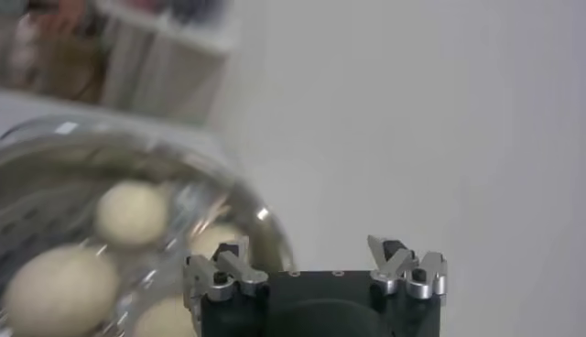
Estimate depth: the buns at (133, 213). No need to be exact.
34 cm from the camera.

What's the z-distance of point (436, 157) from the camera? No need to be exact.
Roughly 48 cm from the viewpoint.

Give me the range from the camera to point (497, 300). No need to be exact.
I'd say 40 cm.

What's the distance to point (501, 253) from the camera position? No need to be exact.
40 cm.

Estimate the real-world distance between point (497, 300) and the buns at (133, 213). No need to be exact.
Around 47 cm, point to point.

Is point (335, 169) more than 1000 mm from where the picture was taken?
No

